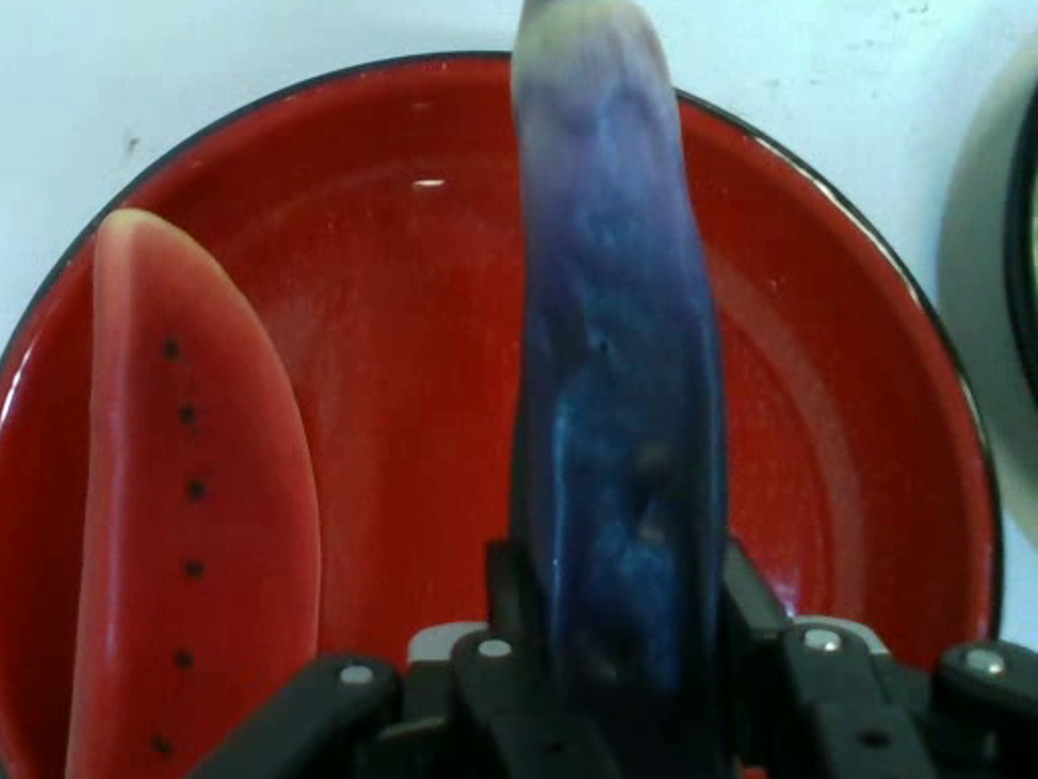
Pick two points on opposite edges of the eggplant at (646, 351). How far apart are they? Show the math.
True size: about 2.5 cm
Endpoints: (524, 355), (721, 350)
Apparent size = sqrt((721 - 524)^2 + (355 - 350)^2) = 197 px
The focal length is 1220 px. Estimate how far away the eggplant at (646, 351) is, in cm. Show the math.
Distance = focal length * true size / apparent size = 1220 * 2.5 / 197 = 15.5 cm
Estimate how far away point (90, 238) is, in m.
0.303
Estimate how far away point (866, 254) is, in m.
0.288
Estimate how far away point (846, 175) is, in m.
0.331
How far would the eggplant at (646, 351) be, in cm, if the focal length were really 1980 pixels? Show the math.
Distance = focal length * true size / apparent size = 1980 * 2.5 / 197 = 25.1 cm
